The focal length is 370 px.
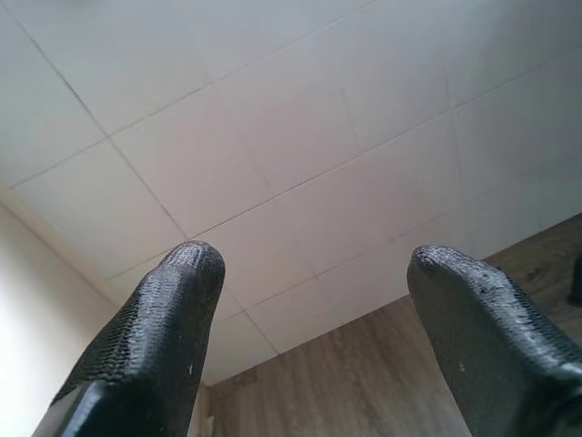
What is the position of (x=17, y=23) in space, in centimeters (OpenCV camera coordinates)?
(-37.0, -26.2, 49.8)

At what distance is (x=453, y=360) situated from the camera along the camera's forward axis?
0.264ft

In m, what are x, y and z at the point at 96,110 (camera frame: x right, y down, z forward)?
(-0.309, -0.169, 0.581)

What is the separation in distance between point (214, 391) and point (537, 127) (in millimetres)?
1038

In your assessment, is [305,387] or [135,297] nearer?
[135,297]

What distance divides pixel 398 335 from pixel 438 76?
0.610 m

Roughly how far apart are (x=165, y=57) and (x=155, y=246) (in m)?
0.365

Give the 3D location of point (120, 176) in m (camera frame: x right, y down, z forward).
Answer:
(-0.303, -0.074, 0.650)

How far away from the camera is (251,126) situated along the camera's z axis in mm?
655

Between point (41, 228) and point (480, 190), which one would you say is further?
point (480, 190)

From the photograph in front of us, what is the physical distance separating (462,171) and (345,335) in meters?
0.507

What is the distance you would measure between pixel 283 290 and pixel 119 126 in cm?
51.4

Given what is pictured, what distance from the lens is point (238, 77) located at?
1.981 ft

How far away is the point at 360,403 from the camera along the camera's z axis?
0.847 meters

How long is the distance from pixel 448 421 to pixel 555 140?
0.670 meters

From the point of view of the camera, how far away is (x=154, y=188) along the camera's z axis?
0.679m

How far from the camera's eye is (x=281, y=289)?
35.38 inches

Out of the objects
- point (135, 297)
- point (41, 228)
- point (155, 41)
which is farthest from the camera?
point (41, 228)

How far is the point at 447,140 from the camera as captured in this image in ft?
2.573

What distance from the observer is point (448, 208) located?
883 mm

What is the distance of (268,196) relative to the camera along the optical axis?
2.455ft

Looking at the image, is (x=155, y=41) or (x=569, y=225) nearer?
(x=155, y=41)

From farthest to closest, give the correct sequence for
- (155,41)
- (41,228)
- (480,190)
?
(480,190) > (41,228) > (155,41)
